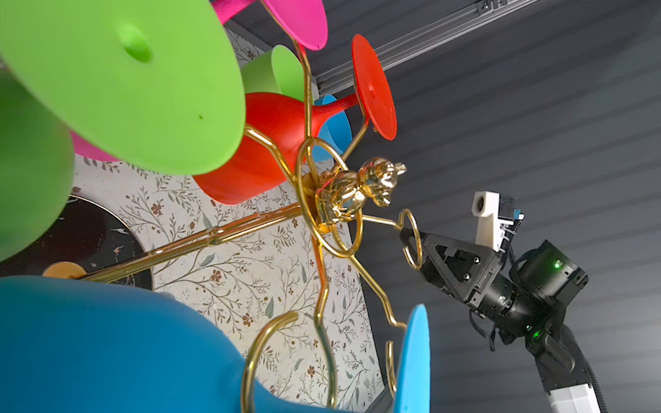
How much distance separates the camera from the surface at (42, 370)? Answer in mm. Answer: 121 mm
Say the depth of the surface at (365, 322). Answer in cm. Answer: 81.5 cm
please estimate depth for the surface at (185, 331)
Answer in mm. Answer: 136 mm
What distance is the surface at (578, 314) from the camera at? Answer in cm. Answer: 66.1 cm
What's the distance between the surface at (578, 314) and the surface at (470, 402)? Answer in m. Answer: 0.309 m
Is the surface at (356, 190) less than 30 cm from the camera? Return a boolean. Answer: True
